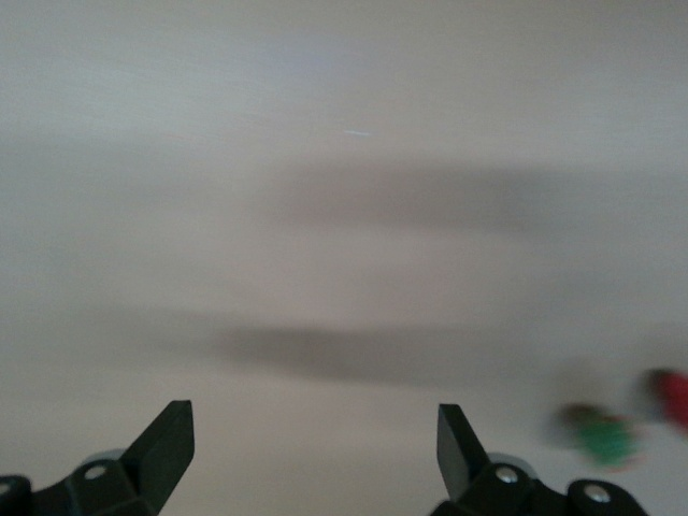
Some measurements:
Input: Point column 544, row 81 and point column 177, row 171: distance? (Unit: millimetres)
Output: 171 millimetres
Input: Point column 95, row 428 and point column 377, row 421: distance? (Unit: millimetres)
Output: 161 millimetres
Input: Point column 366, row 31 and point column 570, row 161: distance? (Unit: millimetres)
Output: 110 millimetres
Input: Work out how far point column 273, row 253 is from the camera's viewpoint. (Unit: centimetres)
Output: Point column 273, row 253 sits about 20.6 centimetres away.
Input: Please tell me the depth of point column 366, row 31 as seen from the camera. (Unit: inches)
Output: The camera is 7.0 inches from point column 366, row 31.
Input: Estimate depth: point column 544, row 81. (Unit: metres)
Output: It's about 0.183 metres away.
